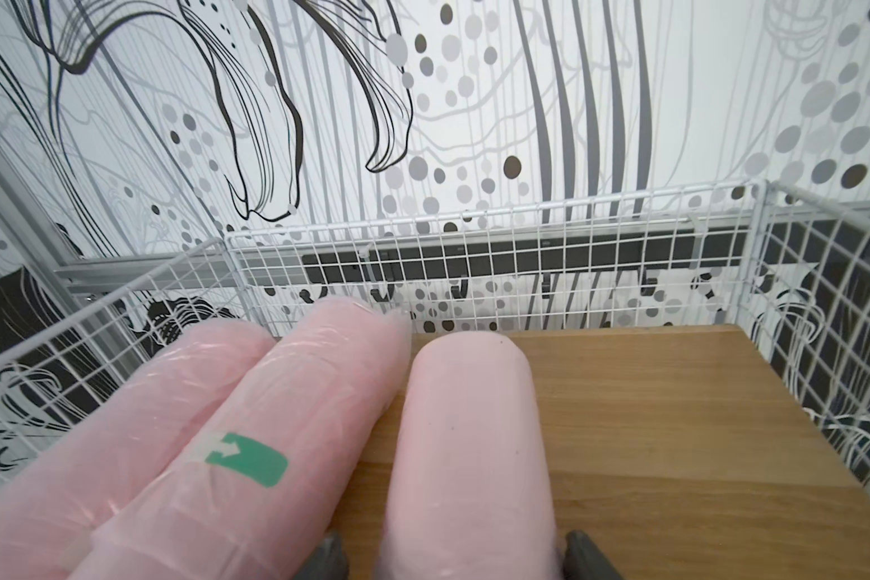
Sideways adjustment for the pink plastic roll at (53, 505)? A rough figure will do.
5 inches left.
